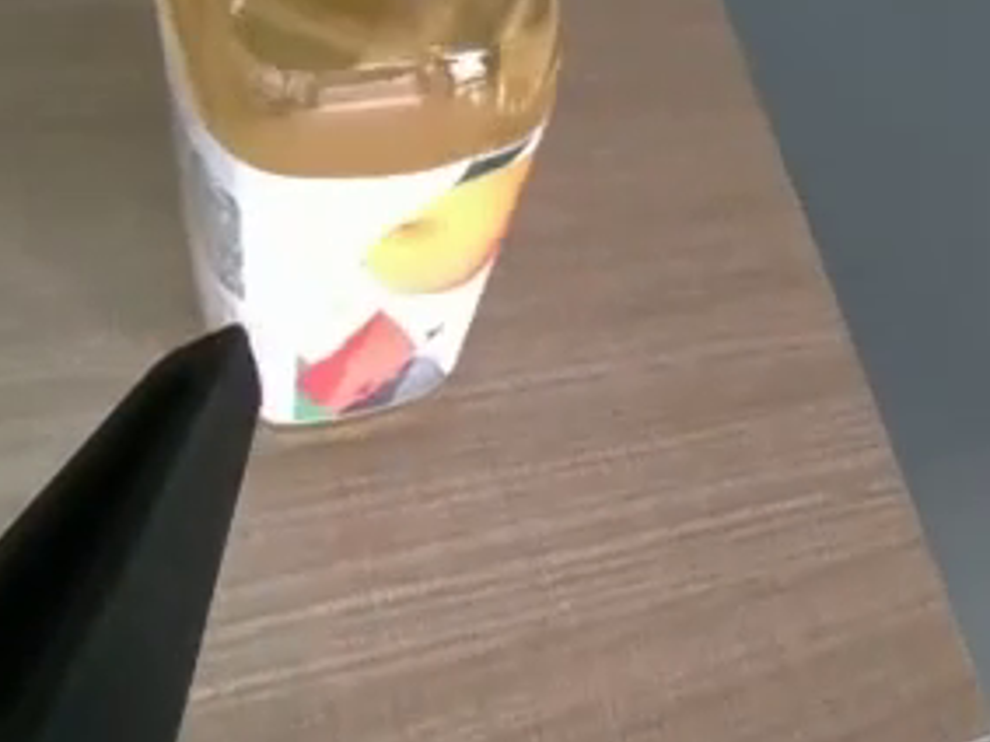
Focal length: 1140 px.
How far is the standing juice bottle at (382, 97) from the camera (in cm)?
17.7
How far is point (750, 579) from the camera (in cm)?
30.3
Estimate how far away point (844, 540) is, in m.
0.316
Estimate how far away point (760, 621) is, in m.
0.300
